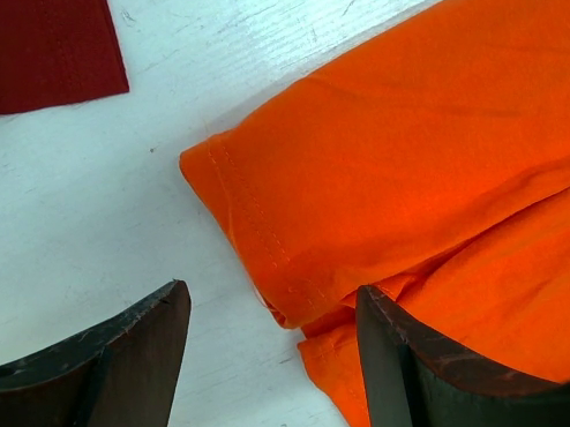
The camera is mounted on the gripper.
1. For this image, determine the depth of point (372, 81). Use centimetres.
about 18.7cm
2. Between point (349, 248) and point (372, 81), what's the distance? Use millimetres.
about 72mm
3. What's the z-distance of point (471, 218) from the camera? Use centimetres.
about 20.3cm
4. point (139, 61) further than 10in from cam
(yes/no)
no
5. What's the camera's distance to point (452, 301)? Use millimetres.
about 211mm
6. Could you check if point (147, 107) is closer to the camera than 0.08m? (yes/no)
no
